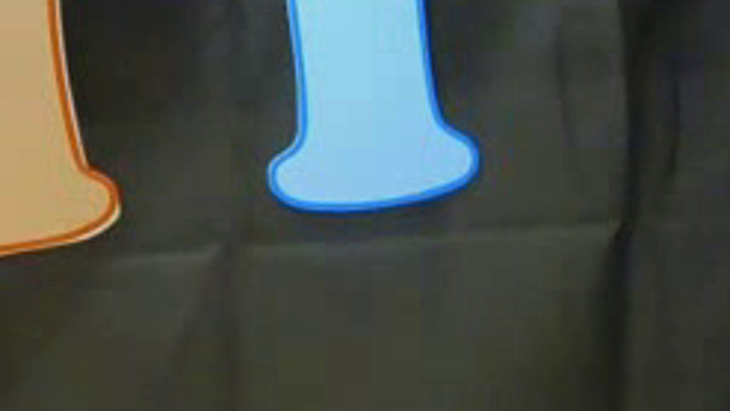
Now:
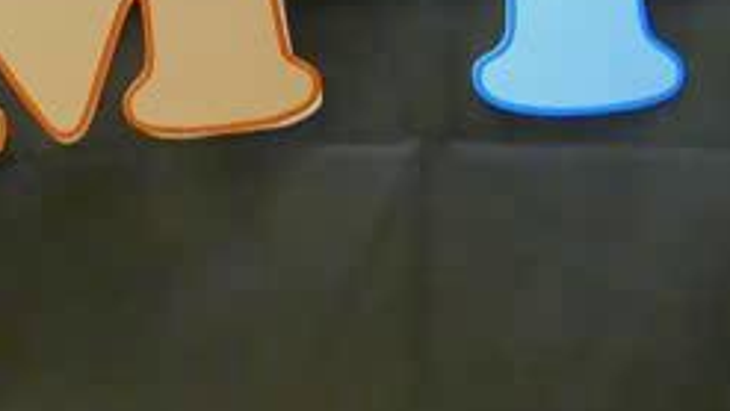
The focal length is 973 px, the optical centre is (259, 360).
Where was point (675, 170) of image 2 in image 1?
[476, 253]
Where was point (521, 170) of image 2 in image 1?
[324, 266]
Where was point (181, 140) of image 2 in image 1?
out of view
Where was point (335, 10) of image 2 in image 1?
[128, 119]
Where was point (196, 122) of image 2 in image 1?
out of view
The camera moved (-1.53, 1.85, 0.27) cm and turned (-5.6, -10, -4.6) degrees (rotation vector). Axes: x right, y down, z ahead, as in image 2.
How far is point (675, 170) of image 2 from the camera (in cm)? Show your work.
In image 1: (476, 253)
Lens distortion: too large to triangulate
Estimated depth ≈ 68.2 cm
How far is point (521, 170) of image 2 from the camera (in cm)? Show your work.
In image 1: (324, 266)
Lens distortion: too large to triangulate
Estimated depth ≈ 69.1 cm
